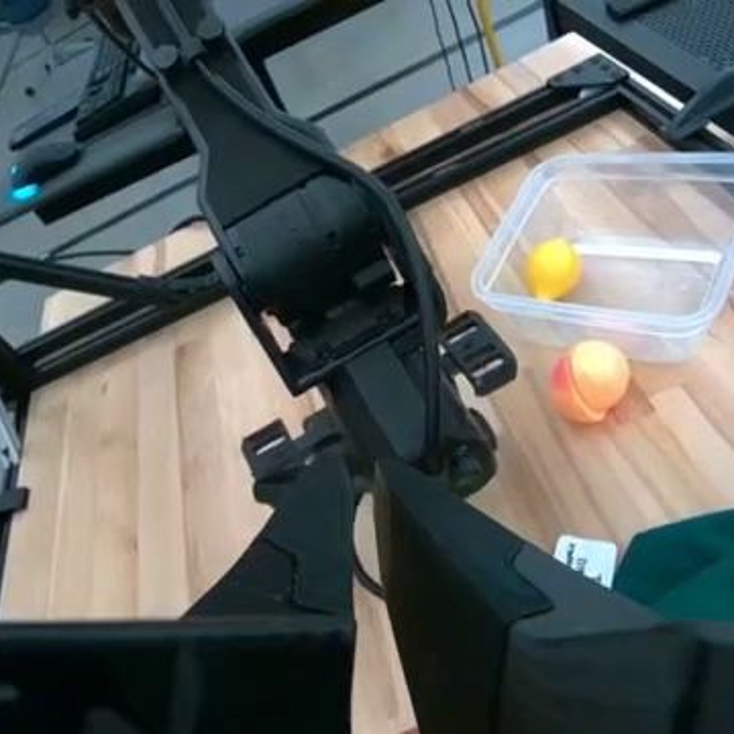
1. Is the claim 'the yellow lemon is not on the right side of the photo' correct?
No
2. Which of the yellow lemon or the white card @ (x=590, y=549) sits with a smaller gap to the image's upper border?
The yellow lemon
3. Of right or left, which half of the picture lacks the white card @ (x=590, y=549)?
Left
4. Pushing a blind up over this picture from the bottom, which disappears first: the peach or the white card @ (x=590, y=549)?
The white card
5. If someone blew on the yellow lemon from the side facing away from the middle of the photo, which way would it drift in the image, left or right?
Left
